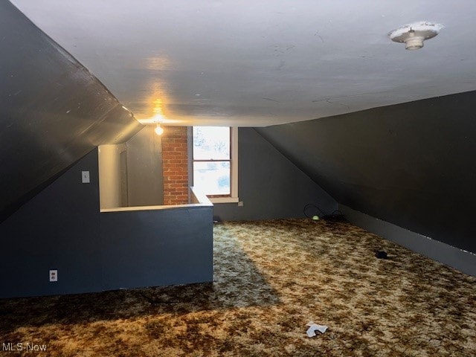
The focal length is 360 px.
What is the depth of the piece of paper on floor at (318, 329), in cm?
277.1
